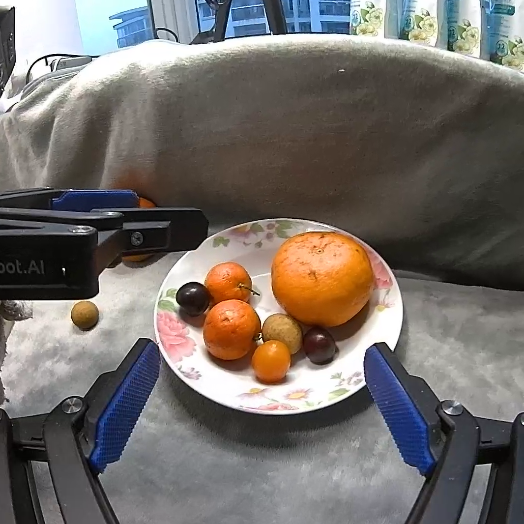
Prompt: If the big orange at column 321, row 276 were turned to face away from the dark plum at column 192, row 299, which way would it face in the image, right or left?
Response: right

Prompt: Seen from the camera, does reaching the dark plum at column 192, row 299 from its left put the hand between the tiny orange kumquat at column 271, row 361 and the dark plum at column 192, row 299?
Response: no

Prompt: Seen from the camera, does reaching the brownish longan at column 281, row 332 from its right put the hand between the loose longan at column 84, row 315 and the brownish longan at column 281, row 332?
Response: no

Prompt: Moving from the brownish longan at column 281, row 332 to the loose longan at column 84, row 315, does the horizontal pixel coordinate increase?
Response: no

